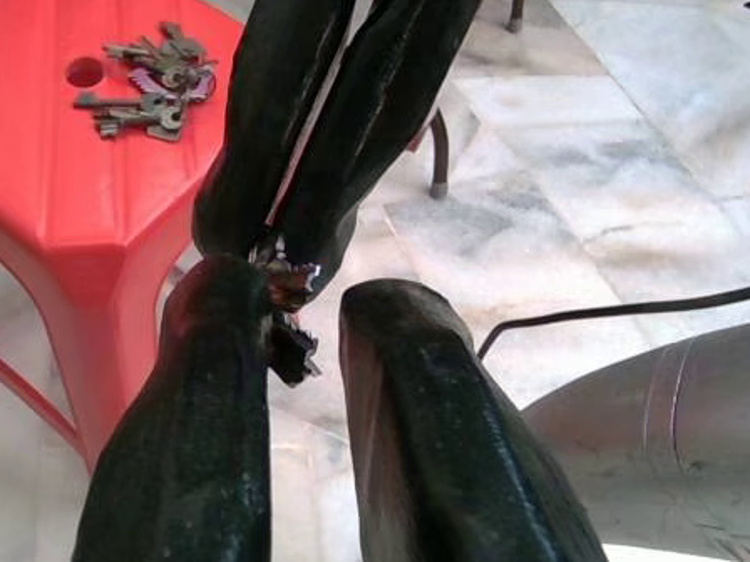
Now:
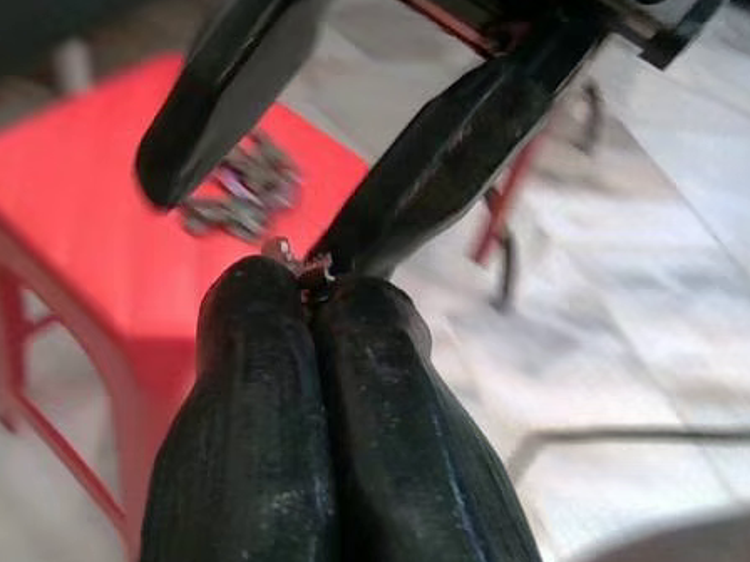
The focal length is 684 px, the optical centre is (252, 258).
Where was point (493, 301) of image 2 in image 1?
[426, 188]
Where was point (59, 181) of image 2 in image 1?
out of view
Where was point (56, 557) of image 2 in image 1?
[17, 483]
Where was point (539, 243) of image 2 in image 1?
[470, 127]
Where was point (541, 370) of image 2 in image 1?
[477, 252]
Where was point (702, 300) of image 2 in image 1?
[626, 170]
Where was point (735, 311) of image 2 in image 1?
[657, 178]
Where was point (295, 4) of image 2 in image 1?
moved
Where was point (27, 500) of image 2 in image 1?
out of view
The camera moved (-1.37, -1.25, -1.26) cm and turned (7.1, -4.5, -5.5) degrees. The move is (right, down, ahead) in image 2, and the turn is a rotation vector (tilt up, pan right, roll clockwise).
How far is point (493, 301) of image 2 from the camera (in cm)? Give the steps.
Match in image 1: (426, 188)
Lens distortion: small
With the camera's turn undone = (426, 188) rotated by (-7.1, 4.5, 5.5) degrees = (486, 292)
Disparity in y = 292 - 301 = -9 px, too small to triangulate
Depth ≈ 104.0 cm
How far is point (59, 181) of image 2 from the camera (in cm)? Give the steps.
Match in image 1: out of view, so can't triangulate
Depth ≈ 52.4 cm
